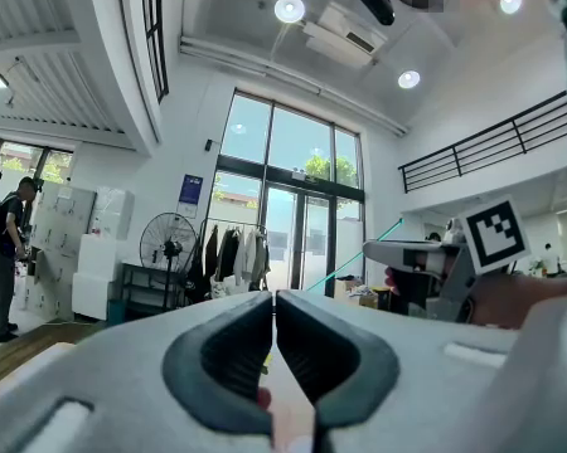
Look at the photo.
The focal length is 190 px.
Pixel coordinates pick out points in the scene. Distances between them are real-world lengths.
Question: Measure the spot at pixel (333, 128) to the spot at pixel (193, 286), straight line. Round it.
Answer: About 4.7 m

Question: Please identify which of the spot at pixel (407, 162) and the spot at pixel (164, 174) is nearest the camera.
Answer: The spot at pixel (164, 174)

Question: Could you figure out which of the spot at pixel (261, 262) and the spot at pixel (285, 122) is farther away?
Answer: The spot at pixel (285, 122)

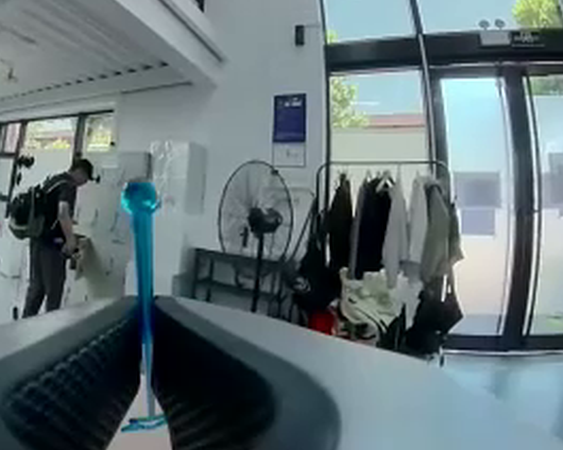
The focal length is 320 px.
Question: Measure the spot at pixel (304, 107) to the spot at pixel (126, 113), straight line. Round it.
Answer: About 2.1 m

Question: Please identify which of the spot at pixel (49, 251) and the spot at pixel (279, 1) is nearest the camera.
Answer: The spot at pixel (49, 251)

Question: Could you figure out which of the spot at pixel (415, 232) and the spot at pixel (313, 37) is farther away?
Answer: The spot at pixel (313, 37)

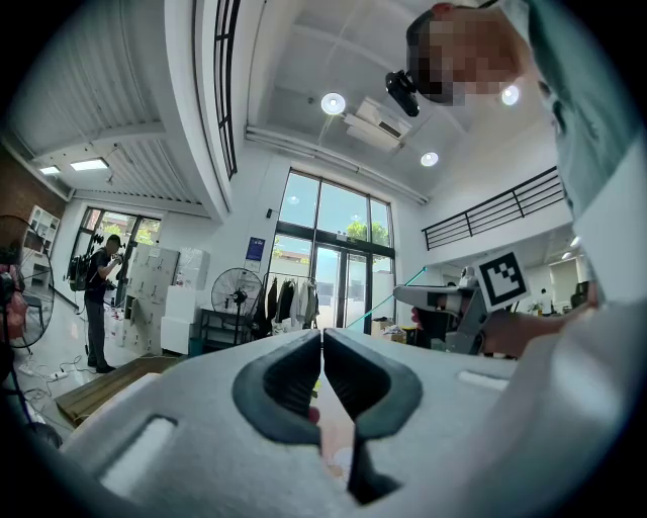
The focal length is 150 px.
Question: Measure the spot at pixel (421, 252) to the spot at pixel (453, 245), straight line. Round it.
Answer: About 1.1 m

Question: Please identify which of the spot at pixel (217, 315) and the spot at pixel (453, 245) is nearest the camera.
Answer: The spot at pixel (217, 315)

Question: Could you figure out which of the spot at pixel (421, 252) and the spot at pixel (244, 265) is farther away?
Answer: The spot at pixel (421, 252)

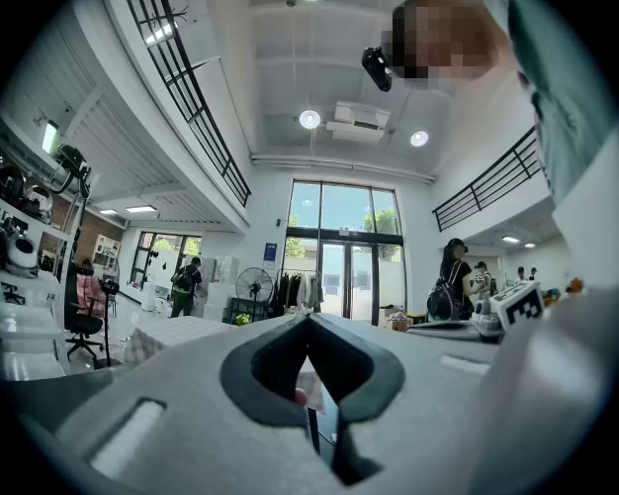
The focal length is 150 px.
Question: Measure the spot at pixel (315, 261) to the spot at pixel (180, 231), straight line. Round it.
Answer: About 4.4 m

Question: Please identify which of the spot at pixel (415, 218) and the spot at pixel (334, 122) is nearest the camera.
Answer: The spot at pixel (334, 122)

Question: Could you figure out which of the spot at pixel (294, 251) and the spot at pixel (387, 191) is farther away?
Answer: The spot at pixel (387, 191)

